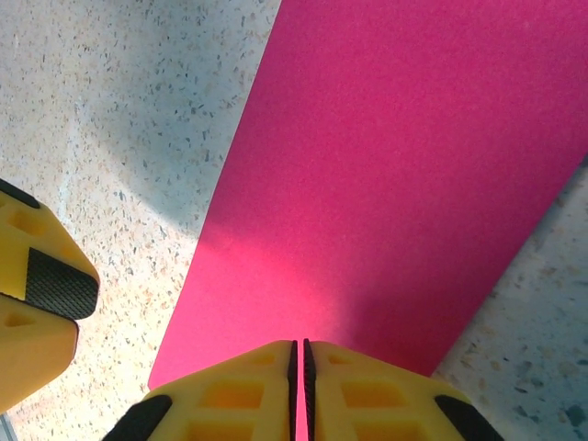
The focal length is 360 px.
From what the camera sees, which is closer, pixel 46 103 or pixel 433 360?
pixel 433 360

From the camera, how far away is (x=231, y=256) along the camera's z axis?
135mm

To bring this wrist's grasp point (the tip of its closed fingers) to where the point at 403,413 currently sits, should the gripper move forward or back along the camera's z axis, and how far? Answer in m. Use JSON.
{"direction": "back", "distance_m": 0.037}

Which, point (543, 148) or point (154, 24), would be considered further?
point (154, 24)

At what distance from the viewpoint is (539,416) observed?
7.8 cm

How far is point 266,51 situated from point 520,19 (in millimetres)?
74

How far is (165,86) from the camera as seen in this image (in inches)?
6.15

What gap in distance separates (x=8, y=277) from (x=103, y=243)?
0.304 ft

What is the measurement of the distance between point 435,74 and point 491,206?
0.115ft

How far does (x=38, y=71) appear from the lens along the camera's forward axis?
24.5 centimetres

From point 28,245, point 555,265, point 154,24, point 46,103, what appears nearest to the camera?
point 555,265

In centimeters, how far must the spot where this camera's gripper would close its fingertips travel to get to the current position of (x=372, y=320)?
2.3

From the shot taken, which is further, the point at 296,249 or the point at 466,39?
the point at 296,249

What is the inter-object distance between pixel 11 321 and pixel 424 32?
0.122 meters

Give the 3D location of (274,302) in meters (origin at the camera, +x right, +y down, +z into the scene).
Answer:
(-0.007, 0.027, 0.122)

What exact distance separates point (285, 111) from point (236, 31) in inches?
1.55

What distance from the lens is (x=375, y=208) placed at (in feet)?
0.326

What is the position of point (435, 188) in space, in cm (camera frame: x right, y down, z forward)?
(3.5, -0.9, 8.9)

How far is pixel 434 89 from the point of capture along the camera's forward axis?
0.089 m

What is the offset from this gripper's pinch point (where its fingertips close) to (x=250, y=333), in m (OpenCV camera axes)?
(-0.018, 0.005, 0.037)

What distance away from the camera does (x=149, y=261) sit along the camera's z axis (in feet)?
0.552

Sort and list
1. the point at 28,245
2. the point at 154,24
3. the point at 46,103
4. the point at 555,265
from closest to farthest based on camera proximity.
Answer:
the point at 555,265 → the point at 28,245 → the point at 154,24 → the point at 46,103

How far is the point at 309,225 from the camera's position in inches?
4.45

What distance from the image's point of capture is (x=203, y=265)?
0.145m

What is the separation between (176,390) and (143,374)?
0.131 meters

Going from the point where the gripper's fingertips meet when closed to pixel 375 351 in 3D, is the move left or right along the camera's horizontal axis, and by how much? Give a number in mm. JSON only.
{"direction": "right", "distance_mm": 21}

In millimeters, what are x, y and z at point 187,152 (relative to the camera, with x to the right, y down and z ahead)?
(-44, -30, 148)
